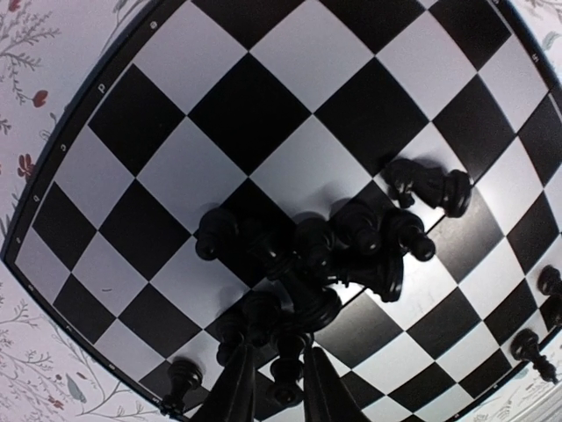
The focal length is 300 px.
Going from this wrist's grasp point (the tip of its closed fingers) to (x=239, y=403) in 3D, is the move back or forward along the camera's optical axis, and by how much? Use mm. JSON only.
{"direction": "back", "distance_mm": 28}

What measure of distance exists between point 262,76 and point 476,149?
3.44 inches

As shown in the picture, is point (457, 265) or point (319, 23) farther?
point (457, 265)

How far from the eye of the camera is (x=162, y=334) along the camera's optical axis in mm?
124

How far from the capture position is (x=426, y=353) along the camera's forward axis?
123 mm

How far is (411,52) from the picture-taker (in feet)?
0.303

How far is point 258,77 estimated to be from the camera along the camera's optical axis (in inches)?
3.81

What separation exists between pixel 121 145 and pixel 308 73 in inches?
2.95

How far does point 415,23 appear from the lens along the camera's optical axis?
0.090 meters

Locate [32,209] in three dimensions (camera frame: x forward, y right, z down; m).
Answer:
(0.112, -0.120, 0.001)

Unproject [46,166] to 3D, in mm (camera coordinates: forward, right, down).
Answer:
(106, -104, -18)

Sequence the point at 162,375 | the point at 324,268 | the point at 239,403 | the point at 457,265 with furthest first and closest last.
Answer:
the point at 162,375 > the point at 457,265 > the point at 324,268 > the point at 239,403

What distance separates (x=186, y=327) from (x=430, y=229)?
112 millimetres

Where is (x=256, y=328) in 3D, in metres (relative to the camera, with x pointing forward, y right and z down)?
(0.100, -0.008, 0.043)

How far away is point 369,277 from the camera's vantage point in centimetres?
10.0

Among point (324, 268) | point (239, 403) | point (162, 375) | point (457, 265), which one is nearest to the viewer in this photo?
point (239, 403)

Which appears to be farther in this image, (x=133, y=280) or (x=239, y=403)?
(x=133, y=280)

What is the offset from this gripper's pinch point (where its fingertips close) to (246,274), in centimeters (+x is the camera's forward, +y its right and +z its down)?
(2.1, -1.3, -2.5)

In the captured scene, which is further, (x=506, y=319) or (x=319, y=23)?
(x=506, y=319)

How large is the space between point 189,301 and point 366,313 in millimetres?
75

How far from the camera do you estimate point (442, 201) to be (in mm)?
93

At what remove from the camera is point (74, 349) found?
0.500 ft

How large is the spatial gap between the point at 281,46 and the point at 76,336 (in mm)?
173

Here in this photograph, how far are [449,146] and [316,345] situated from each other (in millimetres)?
99

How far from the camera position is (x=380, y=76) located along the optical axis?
0.313 feet

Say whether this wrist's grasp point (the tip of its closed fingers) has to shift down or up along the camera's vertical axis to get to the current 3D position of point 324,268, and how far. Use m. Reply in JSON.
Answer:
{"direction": "up", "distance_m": 0.033}

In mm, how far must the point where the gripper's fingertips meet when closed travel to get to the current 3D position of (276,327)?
17
